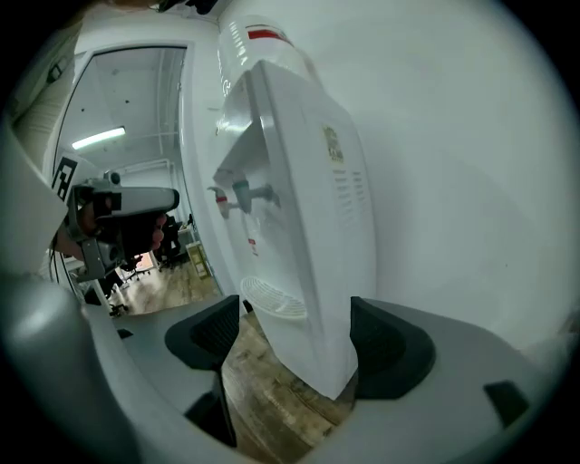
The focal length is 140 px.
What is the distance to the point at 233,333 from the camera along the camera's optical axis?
3.01 inches

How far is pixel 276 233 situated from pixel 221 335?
0.592ft

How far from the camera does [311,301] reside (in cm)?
17.7

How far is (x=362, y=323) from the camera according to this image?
67 millimetres

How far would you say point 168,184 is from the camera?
309.7 centimetres

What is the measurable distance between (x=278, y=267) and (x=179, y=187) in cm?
462.8

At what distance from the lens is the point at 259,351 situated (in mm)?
545

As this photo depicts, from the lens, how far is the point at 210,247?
2.391 feet

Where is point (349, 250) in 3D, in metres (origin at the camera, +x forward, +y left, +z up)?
(0.224, -0.101, -0.033)

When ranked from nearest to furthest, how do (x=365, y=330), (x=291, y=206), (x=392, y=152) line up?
(x=365, y=330) < (x=291, y=206) < (x=392, y=152)

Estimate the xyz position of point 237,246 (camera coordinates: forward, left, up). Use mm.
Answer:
(359, 143, -41)

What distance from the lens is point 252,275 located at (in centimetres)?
36.7

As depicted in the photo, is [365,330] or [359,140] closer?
[365,330]

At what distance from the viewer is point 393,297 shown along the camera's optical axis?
348 millimetres

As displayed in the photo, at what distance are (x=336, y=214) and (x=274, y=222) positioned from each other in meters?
0.104

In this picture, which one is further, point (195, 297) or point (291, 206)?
point (195, 297)

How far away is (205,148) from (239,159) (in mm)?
719
